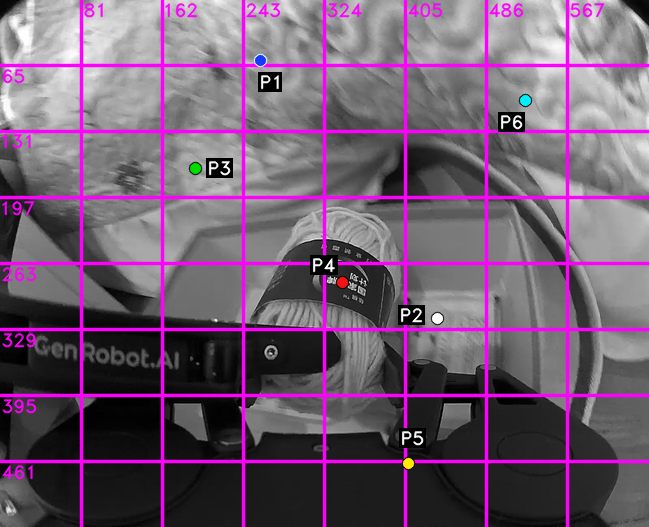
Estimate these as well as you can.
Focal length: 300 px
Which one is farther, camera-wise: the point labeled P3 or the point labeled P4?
The point labeled P3
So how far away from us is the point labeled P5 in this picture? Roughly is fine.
Approximately 0.05 meters
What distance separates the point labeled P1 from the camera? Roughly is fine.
Approximately 0.17 meters
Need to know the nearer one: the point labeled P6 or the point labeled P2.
The point labeled P6
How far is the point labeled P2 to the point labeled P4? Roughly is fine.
Approximately 0.14 meters
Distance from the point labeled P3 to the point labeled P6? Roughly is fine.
Approximately 0.32 meters
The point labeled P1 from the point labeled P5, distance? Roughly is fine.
Approximately 0.23 meters
